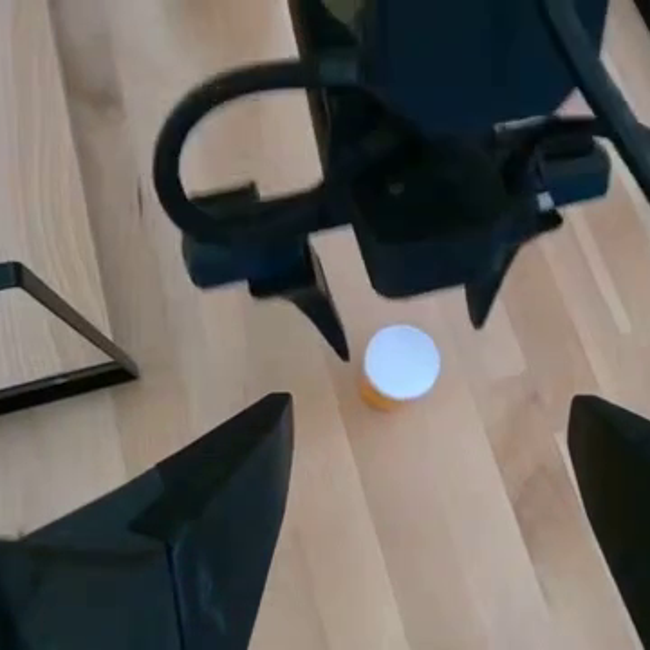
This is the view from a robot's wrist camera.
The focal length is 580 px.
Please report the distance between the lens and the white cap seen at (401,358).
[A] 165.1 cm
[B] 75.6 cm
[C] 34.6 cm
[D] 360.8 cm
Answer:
C
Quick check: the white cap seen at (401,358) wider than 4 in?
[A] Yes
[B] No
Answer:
B
